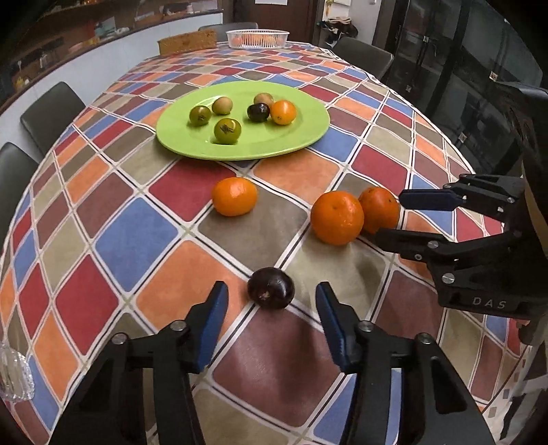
Prompt: Tell me how much more distant the surface at (224, 246) is than the surface at (356, 331).
A. 0.080 metres
B. 0.261 metres
C. 0.144 metres
D. 0.472 metres
Response: A

Prompt: What's the distance to the surface at (126, 224) from the camera position?
A. 0.042 metres
B. 0.305 metres
C. 0.158 metres
D. 0.082 metres
Response: C

Prompt: Quick one: depth of the surface at (169, 244)?
A. 0.083 metres
B. 0.046 metres
C. 0.151 metres
D. 0.025 metres
Response: C

Prompt: How long would a straight line from the surface at (313, 123) to the surface at (356, 331) be?
A. 0.505 metres
B. 0.230 metres
Response: B

Prompt: Camera distance of the surface at (167, 208)?
A. 0.169 metres
B. 0.385 metres
C. 0.582 metres
D. 0.255 metres
Response: A

